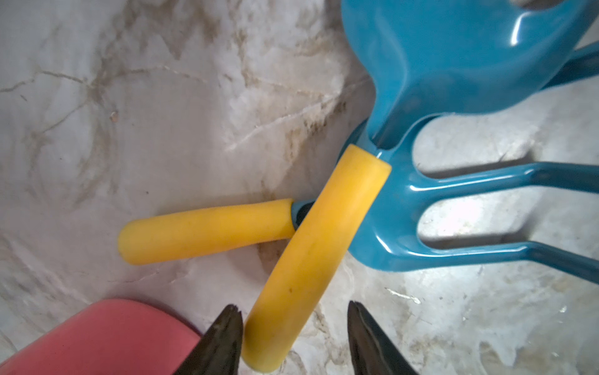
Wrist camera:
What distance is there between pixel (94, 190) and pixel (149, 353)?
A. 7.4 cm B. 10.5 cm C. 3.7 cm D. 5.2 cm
B
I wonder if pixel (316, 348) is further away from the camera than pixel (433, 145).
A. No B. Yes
B
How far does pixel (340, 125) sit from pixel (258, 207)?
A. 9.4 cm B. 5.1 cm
B
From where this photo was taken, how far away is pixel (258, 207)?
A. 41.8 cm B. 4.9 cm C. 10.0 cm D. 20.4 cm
C
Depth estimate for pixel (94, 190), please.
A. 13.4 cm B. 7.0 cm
A
